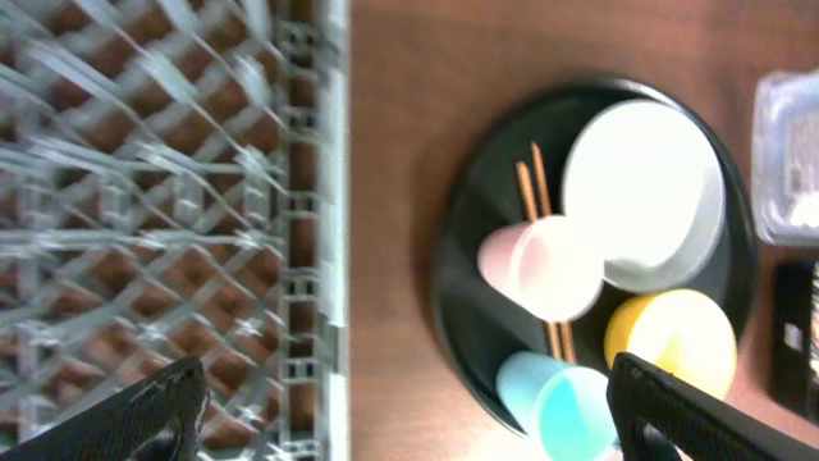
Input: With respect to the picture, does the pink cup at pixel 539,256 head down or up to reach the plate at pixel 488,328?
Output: down
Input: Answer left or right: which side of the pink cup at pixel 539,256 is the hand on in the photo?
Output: left
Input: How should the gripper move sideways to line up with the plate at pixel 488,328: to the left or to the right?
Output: right
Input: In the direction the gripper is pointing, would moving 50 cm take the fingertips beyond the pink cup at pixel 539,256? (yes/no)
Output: yes
